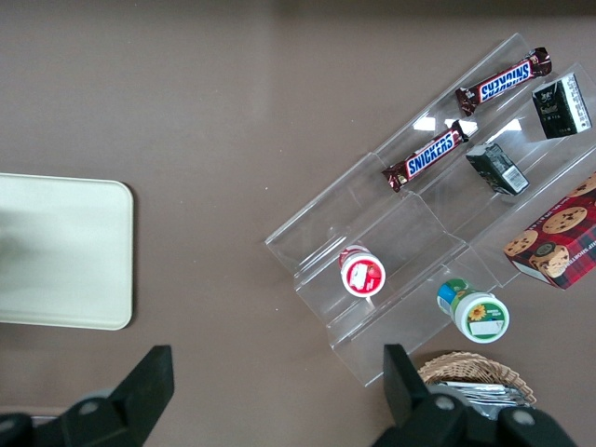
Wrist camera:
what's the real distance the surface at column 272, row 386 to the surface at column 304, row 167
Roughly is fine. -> approx. 0.38 m
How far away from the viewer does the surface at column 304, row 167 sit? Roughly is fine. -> approx. 0.60 m
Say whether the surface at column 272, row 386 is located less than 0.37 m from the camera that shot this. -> no
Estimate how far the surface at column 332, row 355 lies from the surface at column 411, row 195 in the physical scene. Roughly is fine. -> approx. 0.30 m
